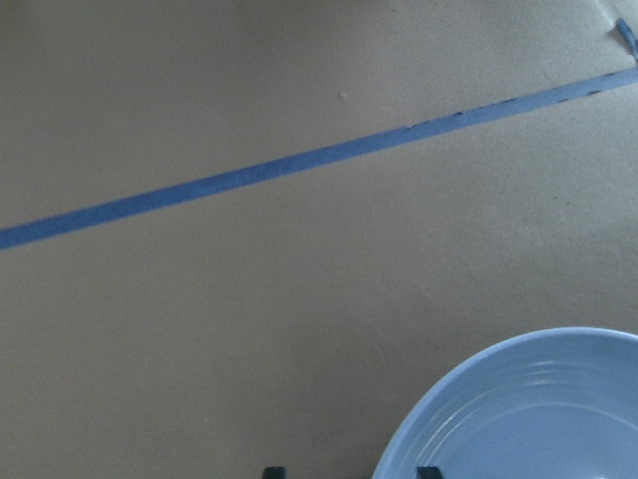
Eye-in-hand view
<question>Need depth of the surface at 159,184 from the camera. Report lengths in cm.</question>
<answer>23.0 cm</answer>
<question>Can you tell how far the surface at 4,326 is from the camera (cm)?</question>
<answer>20.0 cm</answer>
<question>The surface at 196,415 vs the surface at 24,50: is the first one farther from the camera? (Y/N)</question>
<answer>N</answer>
